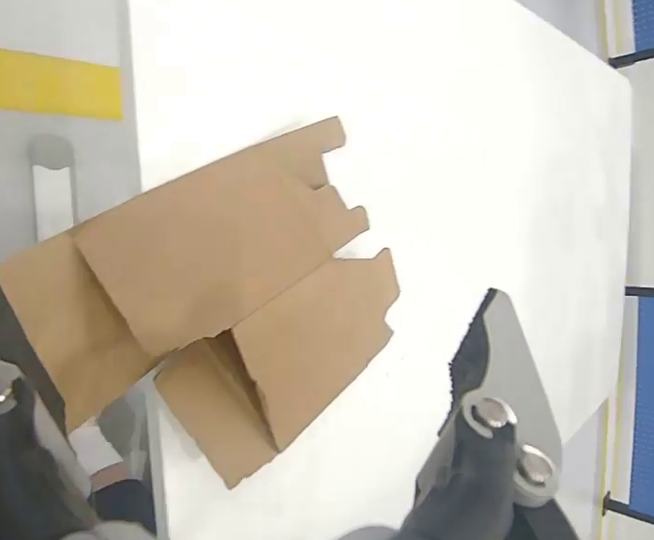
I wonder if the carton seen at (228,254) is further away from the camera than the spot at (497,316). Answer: yes
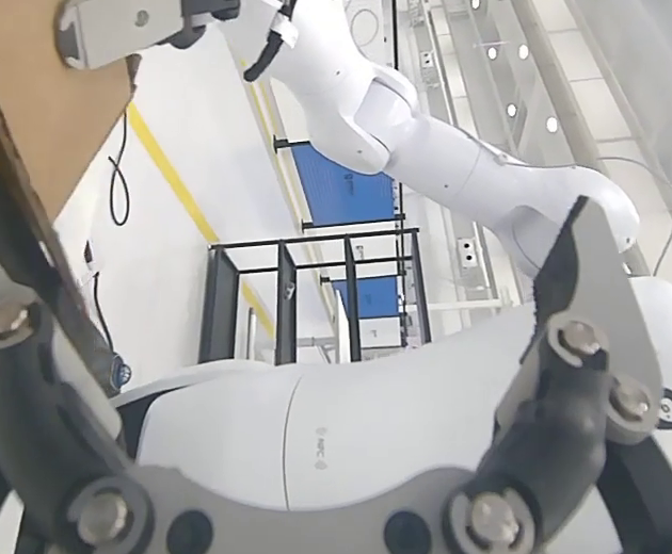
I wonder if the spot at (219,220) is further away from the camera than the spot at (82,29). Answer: yes
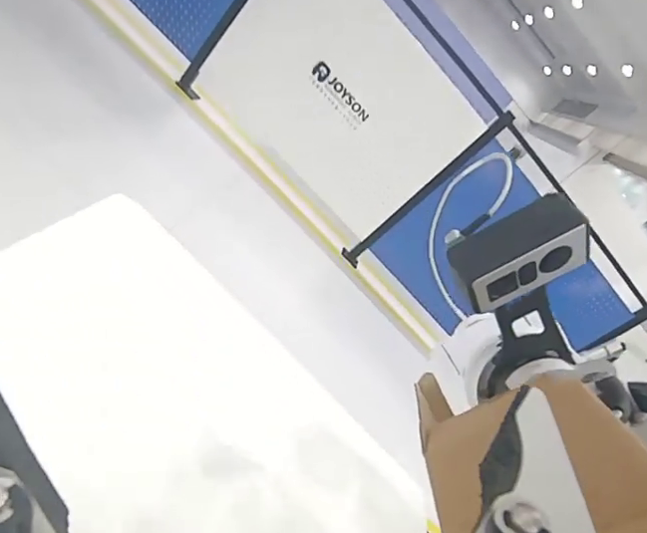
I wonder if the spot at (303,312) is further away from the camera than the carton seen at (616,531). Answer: yes
